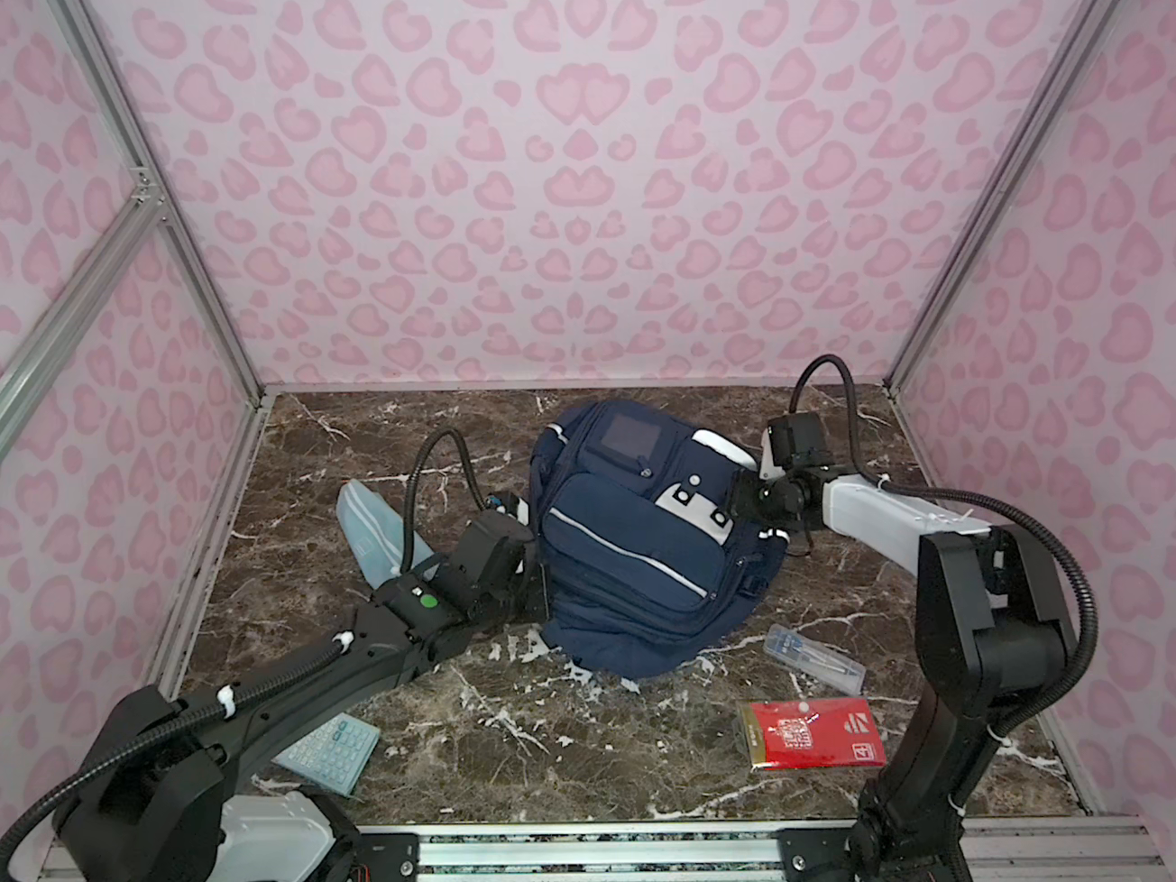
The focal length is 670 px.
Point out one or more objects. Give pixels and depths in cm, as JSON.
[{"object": "aluminium diagonal frame bar", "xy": [142, 205], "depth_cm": 91.3}]
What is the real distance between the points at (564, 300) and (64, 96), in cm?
71.0
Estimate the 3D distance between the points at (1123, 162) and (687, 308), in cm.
56.9
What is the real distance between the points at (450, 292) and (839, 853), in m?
0.93
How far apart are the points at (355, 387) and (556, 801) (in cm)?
78.6
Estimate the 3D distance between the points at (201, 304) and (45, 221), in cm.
31.1
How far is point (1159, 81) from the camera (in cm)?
74.3
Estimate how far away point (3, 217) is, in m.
0.71
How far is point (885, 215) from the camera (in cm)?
101.5
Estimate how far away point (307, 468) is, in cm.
111.9
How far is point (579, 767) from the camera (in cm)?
82.3
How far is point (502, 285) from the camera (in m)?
1.11
